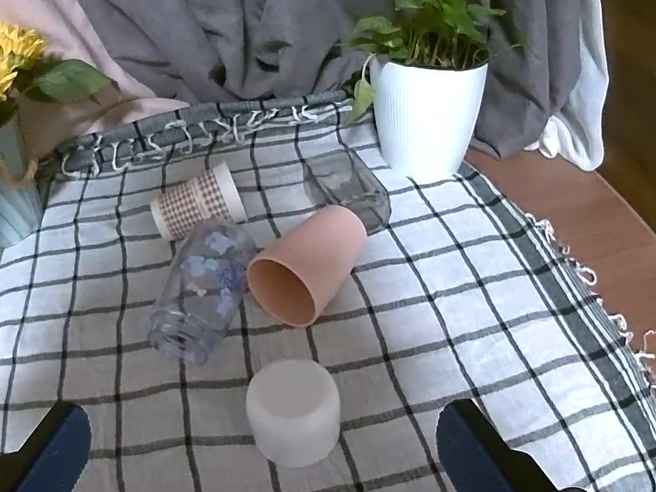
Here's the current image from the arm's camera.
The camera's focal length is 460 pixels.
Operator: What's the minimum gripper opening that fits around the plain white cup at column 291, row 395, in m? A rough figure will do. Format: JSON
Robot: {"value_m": 0.06}
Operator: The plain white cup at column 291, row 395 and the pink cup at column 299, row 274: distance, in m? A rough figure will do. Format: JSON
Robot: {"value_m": 0.11}
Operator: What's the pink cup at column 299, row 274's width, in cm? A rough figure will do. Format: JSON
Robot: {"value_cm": 7}
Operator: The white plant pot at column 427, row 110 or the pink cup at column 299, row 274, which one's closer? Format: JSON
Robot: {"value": "pink cup"}
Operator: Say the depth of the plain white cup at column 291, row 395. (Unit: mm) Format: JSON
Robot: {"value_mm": 293}
